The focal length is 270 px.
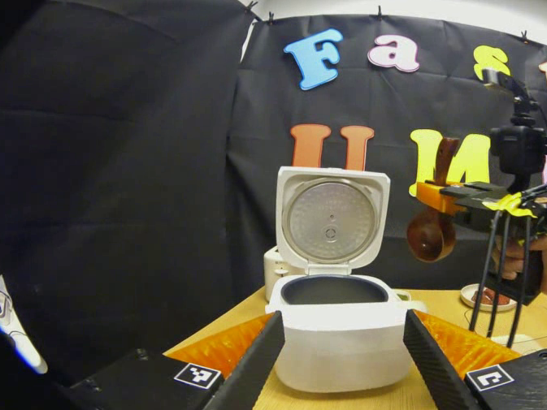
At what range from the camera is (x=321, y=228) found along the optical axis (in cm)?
51.5

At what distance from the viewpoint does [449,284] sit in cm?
75.5

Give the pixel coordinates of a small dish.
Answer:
(486, 298)

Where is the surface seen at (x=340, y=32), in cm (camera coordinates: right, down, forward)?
(22.4, -88.2, 89.3)

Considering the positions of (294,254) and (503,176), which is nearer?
(294,254)

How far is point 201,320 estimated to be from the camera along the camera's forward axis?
3.003 ft

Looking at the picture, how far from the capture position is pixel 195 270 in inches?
35.94

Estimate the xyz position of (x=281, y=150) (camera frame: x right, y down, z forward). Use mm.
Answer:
(24, -235, 977)

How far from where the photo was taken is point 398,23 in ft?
2.615

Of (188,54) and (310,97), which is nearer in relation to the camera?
(188,54)

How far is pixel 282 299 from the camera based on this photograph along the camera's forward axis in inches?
15.83

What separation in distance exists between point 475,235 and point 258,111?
1013mm

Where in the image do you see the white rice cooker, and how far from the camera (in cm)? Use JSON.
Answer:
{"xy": [340, 336], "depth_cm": 26.0}

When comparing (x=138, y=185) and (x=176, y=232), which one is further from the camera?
(x=176, y=232)

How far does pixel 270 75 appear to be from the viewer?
1.005m

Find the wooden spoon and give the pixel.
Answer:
(431, 235)

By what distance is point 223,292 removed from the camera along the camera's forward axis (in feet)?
3.294

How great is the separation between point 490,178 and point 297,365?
37.40 inches

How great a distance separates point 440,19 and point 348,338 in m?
1.414

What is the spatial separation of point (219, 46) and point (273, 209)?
0.803m
